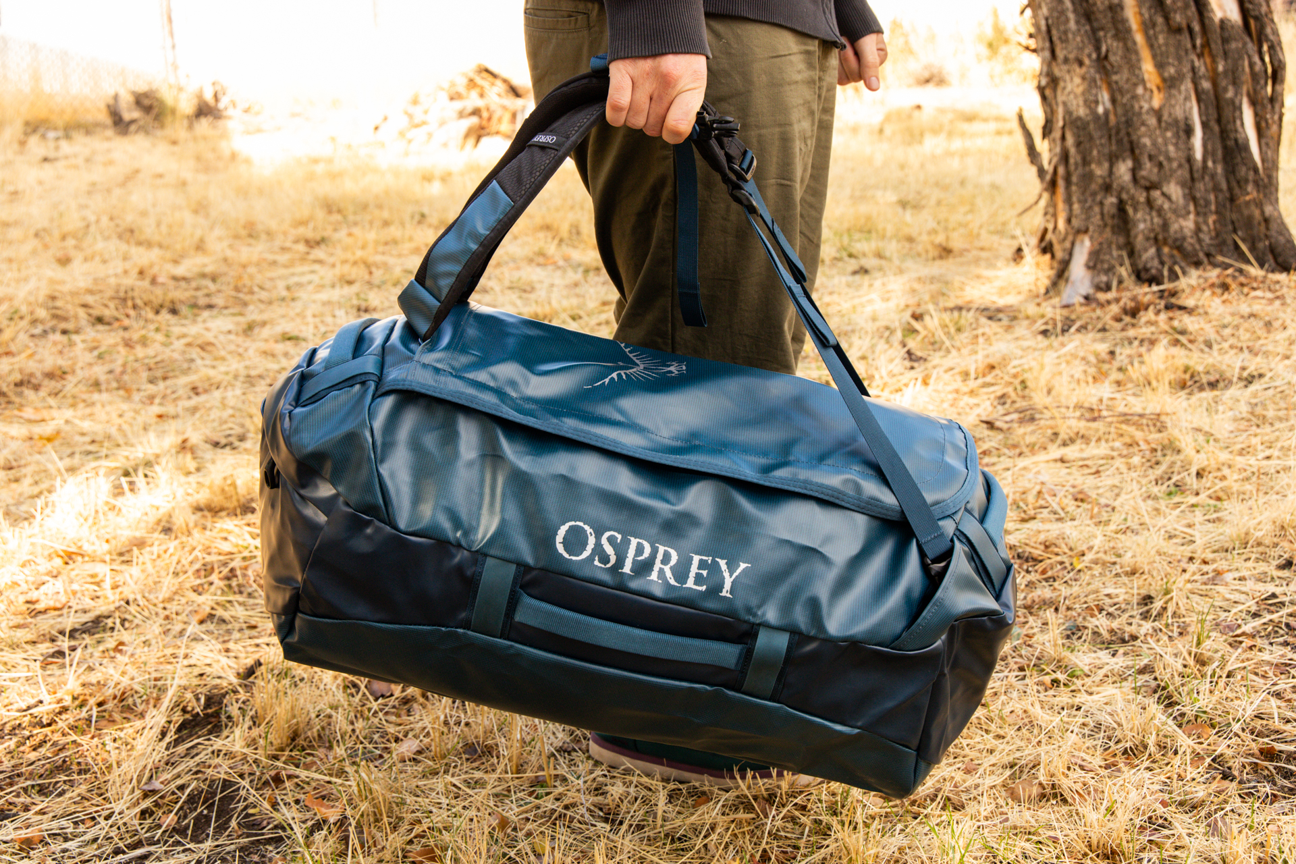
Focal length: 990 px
The camera sees the blue duffel bag at <634, 517> at a depth of 28.3 in.
The camera sees the shoe at <683, 763> at a depth of 37.2 in.
From the image, the width of the blue duffel bag at <634, 517> is estimated at 22.4 in.
